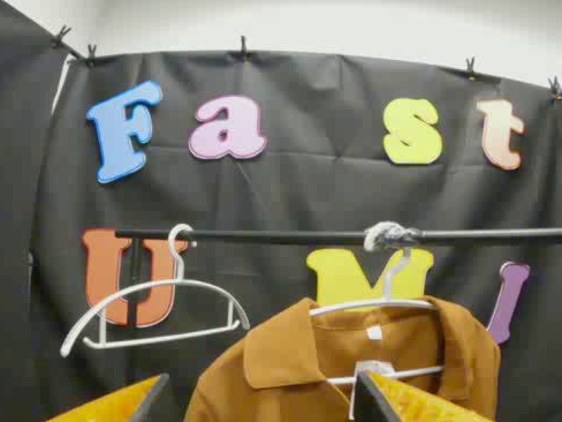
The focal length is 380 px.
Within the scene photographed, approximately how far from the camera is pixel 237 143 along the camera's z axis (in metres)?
0.990

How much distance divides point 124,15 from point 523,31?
2334mm

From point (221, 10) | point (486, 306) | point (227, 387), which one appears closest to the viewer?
point (227, 387)

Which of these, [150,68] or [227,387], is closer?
[227,387]

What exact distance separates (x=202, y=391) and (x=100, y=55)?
1.366m

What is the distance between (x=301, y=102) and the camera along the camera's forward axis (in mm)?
1020

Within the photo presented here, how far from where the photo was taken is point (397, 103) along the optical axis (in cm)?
96.7

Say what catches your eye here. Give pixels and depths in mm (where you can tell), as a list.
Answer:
- empty hanger (150, 309)
- black rail (455, 234): 332 mm

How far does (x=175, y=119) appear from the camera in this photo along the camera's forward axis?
3.401 feet

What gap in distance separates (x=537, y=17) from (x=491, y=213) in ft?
4.514

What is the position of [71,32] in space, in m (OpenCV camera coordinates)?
(-0.799, -0.789, 1.100)

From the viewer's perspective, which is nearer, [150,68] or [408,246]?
[408,246]

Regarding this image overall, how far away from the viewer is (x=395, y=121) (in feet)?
3.142

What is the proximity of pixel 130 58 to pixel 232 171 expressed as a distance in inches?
26.06

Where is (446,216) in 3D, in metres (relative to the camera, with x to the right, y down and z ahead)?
(0.431, 0.014, 0.893)

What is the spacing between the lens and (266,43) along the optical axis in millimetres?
1114

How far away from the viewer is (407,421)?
97 mm

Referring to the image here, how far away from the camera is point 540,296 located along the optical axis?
0.830 meters
